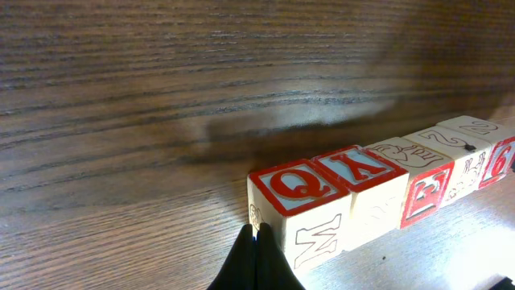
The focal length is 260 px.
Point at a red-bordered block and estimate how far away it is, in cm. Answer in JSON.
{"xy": [295, 185], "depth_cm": 9.8}
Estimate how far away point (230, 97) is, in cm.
9.1
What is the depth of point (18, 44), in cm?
6.2
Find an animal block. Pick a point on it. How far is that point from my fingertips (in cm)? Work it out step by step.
Where the fingertips would meet: at (255, 238), depth ≈ 9.5 cm
Animal block: at (428, 165), depth ≈ 11.3 cm
Ahead = object depth - fingertip depth = 11.3 - 9.5 = 1.8 cm
Right of the fingertips ≈ 7.5 cm
Down from the fingertips ≈ -2.5 cm
Distance = √(ahead² + right² + down²) = √(1.8² + 7.5² + (-2.5)²) = 8.1 cm
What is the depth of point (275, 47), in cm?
9.1
